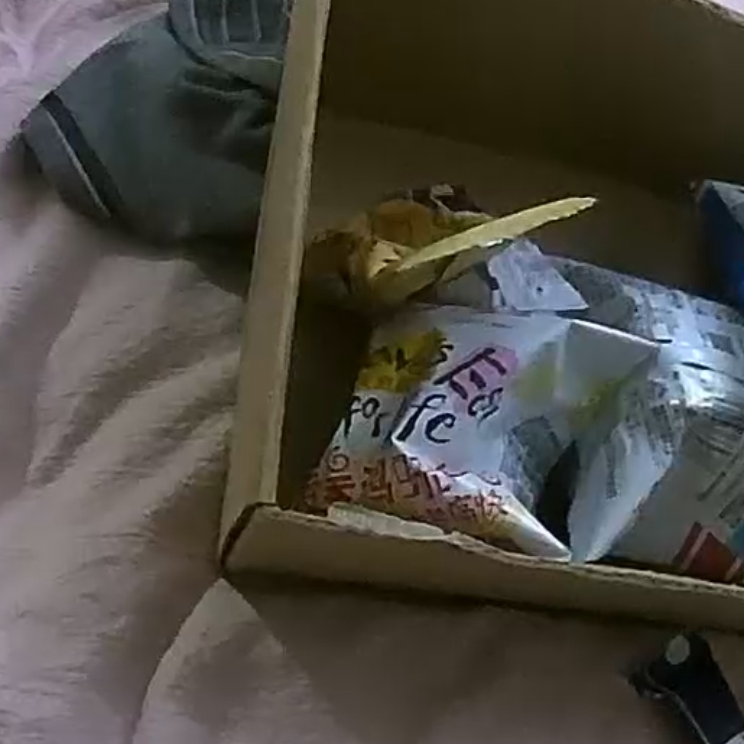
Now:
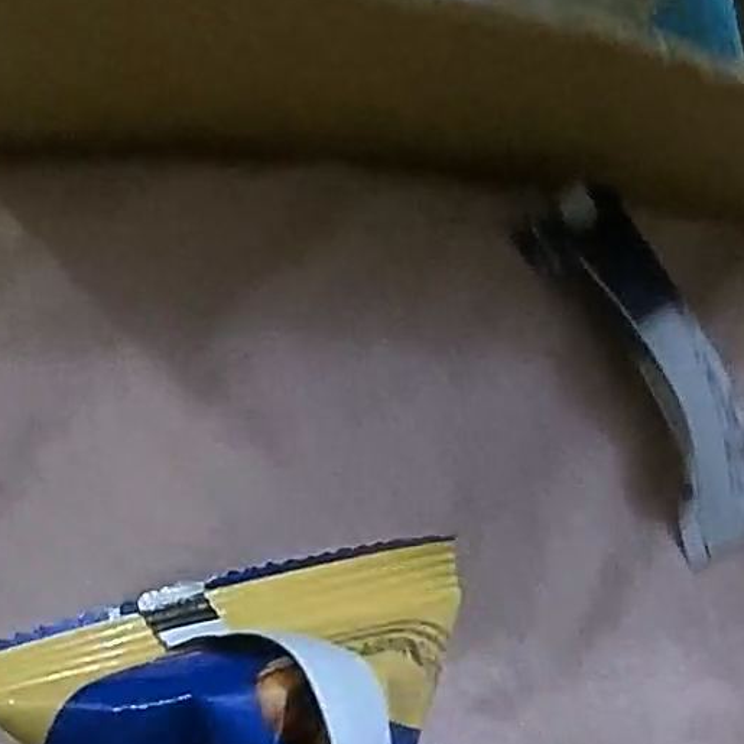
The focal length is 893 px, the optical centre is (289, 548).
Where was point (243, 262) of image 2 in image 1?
[440, 692]
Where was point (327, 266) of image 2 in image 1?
[498, 698]
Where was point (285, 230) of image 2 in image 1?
[470, 668]
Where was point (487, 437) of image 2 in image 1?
out of view
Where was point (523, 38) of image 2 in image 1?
[669, 590]
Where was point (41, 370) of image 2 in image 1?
out of view
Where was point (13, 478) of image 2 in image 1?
out of view
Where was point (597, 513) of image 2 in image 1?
out of view
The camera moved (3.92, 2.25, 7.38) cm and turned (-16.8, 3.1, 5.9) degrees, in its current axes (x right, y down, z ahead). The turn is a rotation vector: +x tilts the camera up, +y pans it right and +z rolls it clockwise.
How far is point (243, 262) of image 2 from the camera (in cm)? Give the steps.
Same point in image 1: (440, 692)
Lens distortion: too large to triangulate
Depth ~ 17.8 cm
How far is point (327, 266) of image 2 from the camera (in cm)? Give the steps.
Same point in image 1: (498, 698)
Lens distortion: too large to triangulate
Depth ~ 18.2 cm
